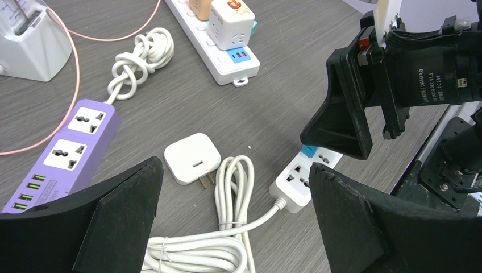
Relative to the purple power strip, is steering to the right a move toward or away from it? Away from
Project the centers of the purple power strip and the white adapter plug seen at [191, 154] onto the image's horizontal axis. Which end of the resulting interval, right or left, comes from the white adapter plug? Right
